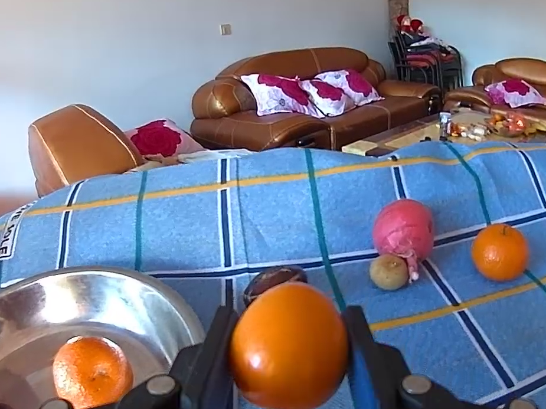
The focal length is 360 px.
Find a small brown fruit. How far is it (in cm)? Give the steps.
Location: (388, 271)
Edges: (369, 272), (408, 272)
Span in pixels = 408 − 369 = 39 px
Physical span ≈ 2.8 cm
Depth = focal length × physical span / span in pixels = 360 × 2.8 / 39 = 25.8 cm
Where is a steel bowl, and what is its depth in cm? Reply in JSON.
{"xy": [15, 332], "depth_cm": 21.6}
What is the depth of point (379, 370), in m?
0.080
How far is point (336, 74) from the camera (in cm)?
279.2
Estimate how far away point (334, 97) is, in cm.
249.6
